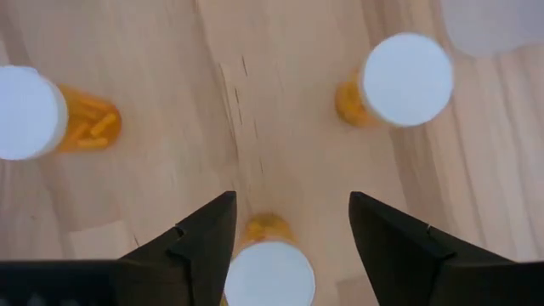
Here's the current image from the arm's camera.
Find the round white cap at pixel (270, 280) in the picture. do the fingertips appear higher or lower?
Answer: Higher
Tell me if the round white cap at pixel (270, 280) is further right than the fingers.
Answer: No
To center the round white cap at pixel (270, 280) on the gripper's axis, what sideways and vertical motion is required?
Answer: 0.4 in to the left; 2.0 in down
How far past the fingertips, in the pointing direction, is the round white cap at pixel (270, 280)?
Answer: About 0.4 in
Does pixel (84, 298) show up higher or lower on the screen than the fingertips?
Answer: Lower
